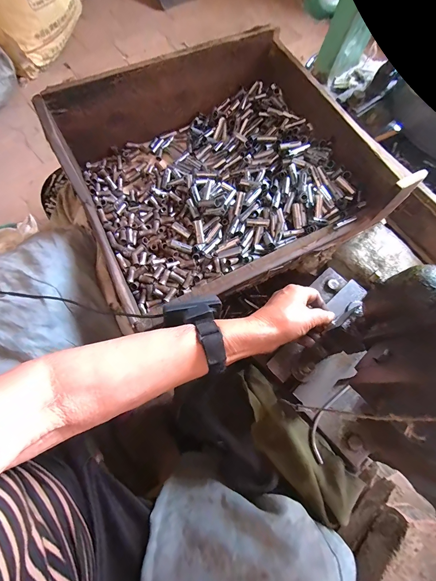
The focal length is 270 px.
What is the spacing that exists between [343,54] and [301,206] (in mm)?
454

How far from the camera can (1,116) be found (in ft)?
3.602

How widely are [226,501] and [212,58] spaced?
0.708 m

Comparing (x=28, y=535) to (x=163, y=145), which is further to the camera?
(x=163, y=145)

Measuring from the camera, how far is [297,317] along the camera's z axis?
1.023 ft

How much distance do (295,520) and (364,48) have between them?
37.63 inches

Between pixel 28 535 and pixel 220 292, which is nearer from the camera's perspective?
pixel 28 535

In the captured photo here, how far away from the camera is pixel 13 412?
0.202m

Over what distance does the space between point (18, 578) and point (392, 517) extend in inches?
18.29

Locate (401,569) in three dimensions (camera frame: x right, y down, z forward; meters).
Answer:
(0.246, 0.374, 0.355)

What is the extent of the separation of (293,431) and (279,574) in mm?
142

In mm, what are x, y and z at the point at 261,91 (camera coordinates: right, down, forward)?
(88, -404, 550)

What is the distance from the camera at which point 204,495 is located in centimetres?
34.9

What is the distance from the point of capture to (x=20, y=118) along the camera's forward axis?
108.2 centimetres

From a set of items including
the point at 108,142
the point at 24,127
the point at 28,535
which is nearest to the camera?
the point at 28,535

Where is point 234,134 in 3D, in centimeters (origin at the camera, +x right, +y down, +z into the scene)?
(3.3, -31.2, 53.9)

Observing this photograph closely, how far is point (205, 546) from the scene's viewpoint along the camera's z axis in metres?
0.303

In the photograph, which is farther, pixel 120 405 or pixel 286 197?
pixel 286 197

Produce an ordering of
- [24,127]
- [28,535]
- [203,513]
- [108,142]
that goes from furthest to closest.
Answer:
[24,127]
[108,142]
[203,513]
[28,535]

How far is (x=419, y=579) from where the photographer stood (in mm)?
352

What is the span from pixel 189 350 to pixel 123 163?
0.432 m

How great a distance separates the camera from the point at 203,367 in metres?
0.283

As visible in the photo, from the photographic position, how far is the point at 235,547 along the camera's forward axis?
29.7 centimetres
